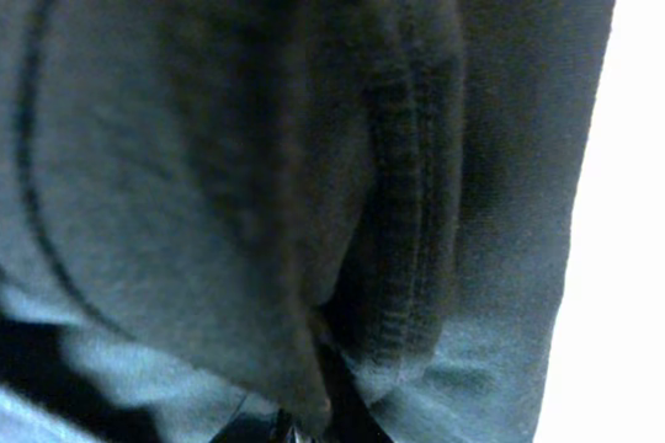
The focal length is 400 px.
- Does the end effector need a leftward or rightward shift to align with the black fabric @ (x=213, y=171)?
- left
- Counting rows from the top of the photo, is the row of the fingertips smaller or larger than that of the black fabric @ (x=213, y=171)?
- larger
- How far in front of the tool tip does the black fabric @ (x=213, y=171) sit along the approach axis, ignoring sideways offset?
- ~1.4 centimeters
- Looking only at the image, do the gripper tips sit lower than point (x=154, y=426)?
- no
